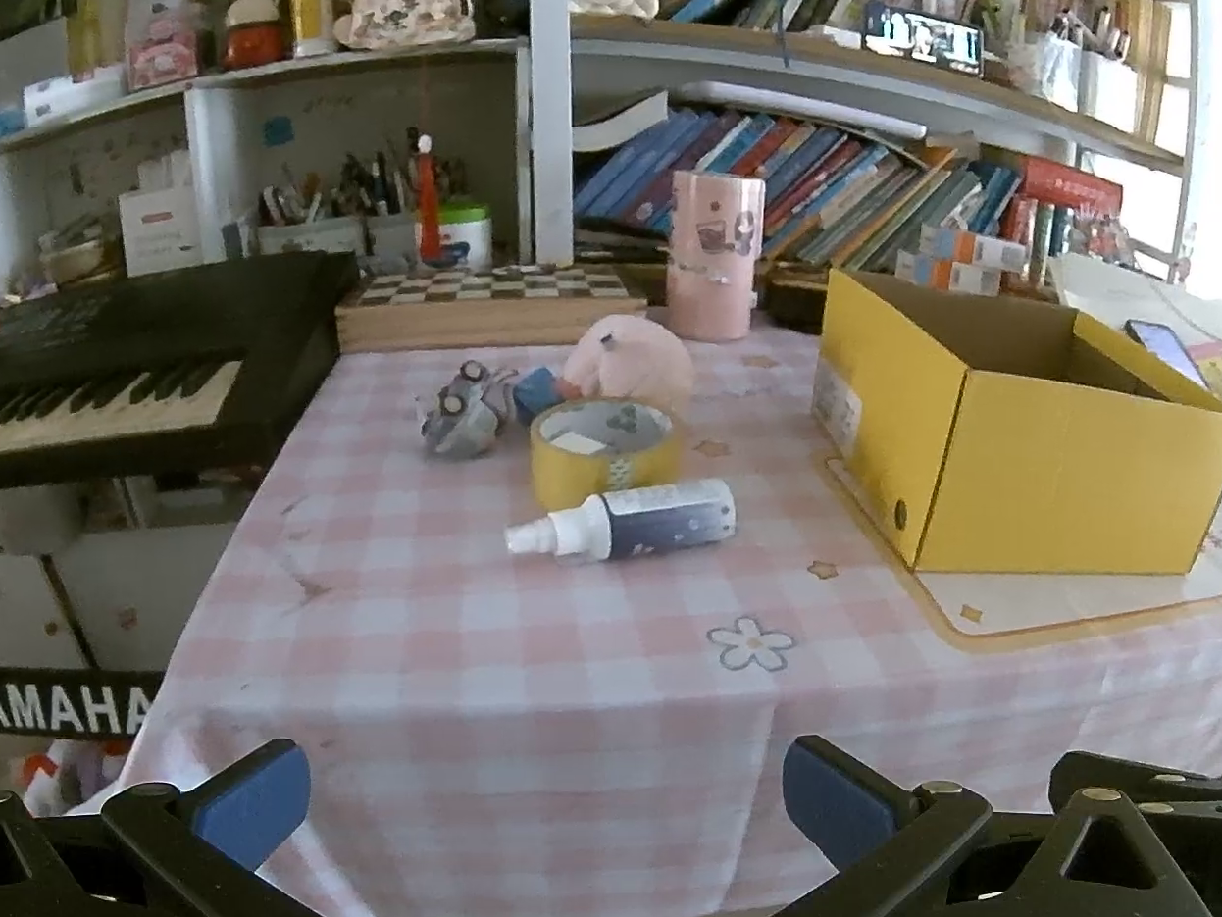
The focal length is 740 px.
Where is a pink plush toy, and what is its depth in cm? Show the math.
Pixel: (625, 357)
Edges: (571, 351), (693, 371)
Size in the image = sqrt((693 - 571)^2 + (371 - 351)^2) = 124 px
Actual size: about 7.9 cm
Depth = focal length * actual size / size in the image = 740 * 7.9 / 124 = 47.1 cm
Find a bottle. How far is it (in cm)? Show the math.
Pixel: (674, 516)
Edges: (506, 540), (735, 509)
Size in the image = sqrt((735 - 506)^2 + (540 - 509)^2) = 231 px
Actual size: about 11.9 cm
Depth = focal length * actual size / size in the image = 740 * 11.9 / 231 = 38.1 cm
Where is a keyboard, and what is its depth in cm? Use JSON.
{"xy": [178, 370], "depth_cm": 58.9}
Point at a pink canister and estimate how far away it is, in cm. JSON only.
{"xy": [718, 211], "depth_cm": 60.6}
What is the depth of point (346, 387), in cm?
58.1
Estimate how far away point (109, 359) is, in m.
0.60
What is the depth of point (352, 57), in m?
0.64
